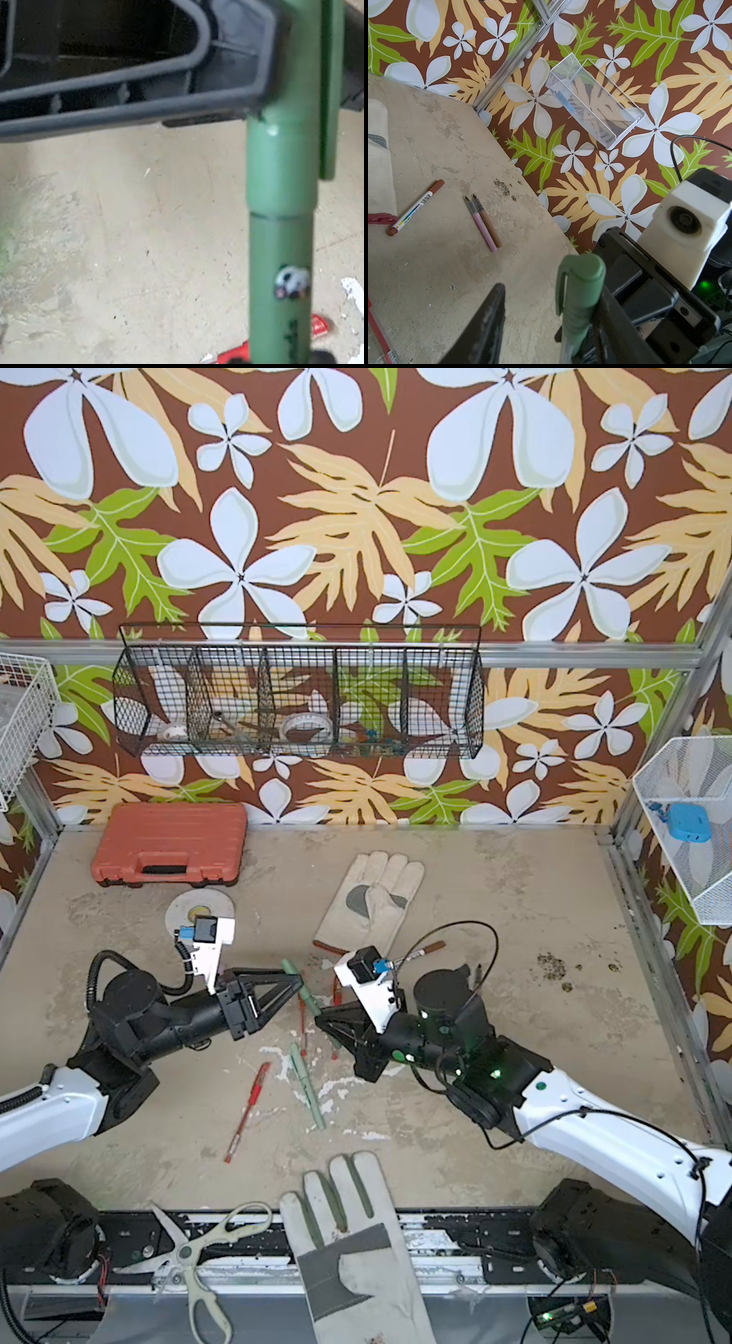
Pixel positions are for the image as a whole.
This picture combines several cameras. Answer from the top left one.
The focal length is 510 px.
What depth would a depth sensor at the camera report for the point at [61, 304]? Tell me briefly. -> The point at [61, 304] has a depth from the camera of 39.6 cm.
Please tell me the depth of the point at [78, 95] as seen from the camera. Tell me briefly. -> Along the camera's viewing axis, the point at [78, 95] is 10.2 cm out.
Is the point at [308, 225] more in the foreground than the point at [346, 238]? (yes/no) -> Yes.
